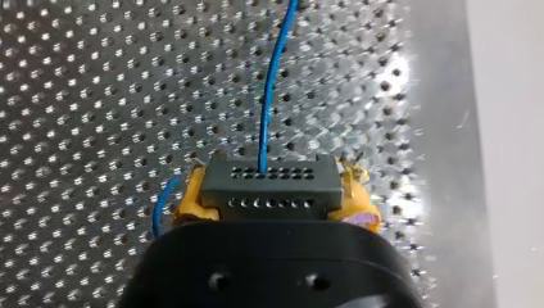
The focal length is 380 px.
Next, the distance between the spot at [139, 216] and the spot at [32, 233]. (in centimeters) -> 8.7 cm.
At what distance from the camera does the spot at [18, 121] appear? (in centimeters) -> 31.5 cm.
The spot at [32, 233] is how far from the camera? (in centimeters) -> 31.1 cm.
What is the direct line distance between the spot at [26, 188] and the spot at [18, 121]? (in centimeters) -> 5.5 cm.
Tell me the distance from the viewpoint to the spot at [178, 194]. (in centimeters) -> 31.2 cm.
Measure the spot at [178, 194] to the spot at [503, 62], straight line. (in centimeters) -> 28.5 cm.
